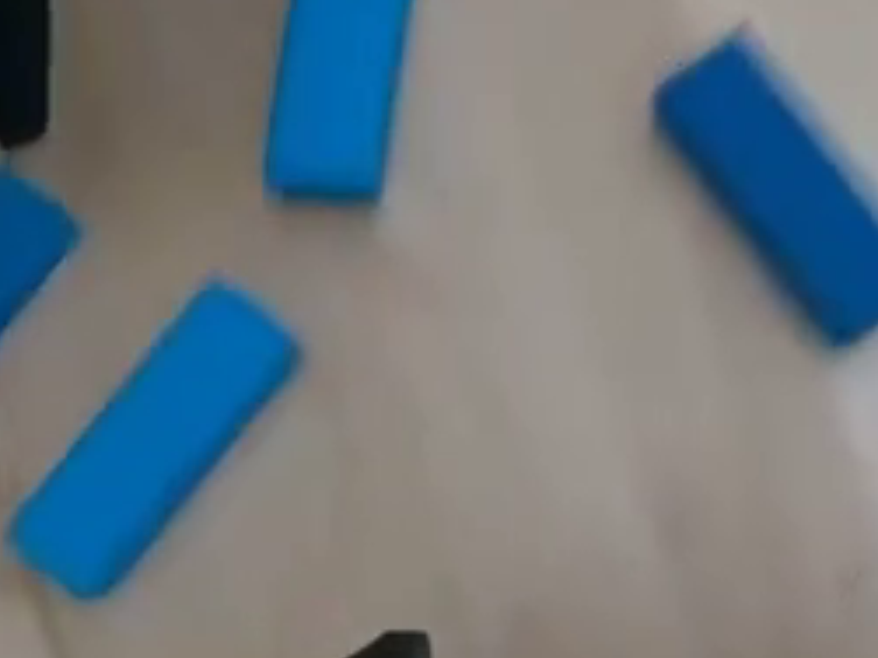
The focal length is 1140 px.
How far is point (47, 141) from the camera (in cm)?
27.9
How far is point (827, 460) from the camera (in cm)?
25.6
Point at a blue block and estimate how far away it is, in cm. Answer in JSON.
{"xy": [844, 264], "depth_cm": 24.5}
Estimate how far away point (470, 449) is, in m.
0.26
